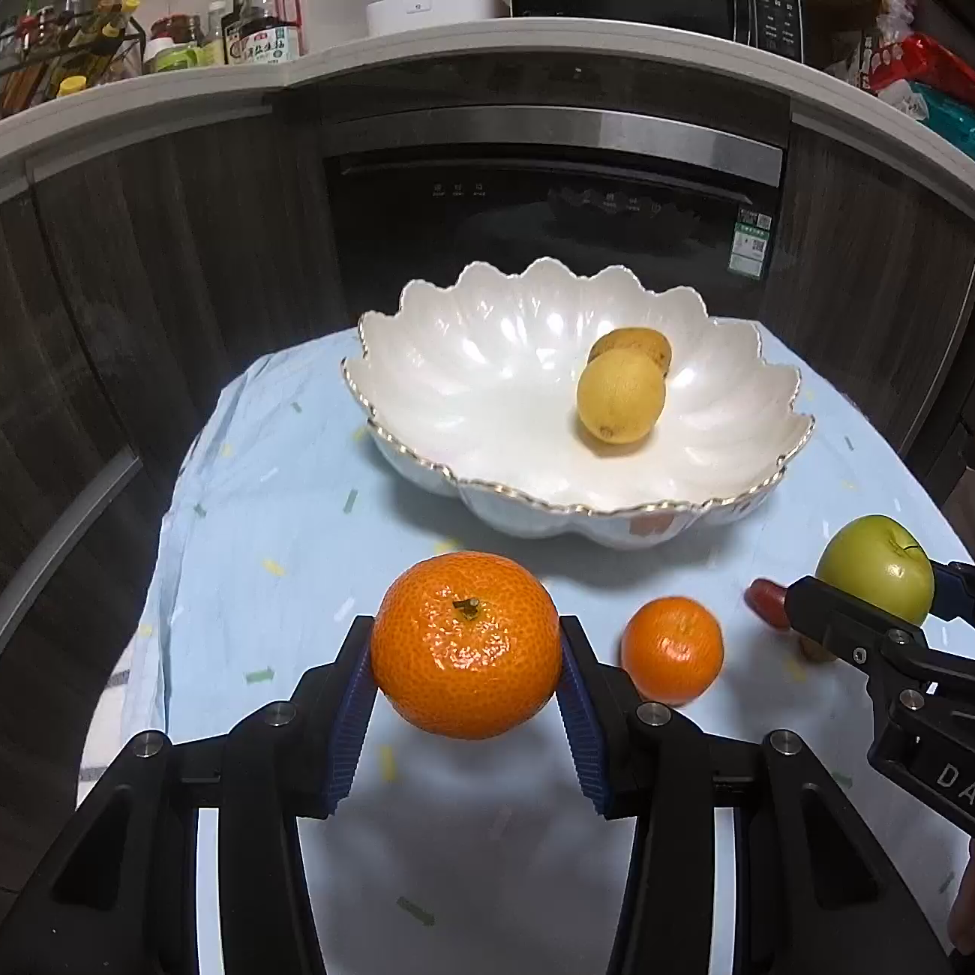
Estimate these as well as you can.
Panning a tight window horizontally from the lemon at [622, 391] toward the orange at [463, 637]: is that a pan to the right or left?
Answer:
left
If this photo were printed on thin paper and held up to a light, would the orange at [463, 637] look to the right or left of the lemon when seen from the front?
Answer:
left
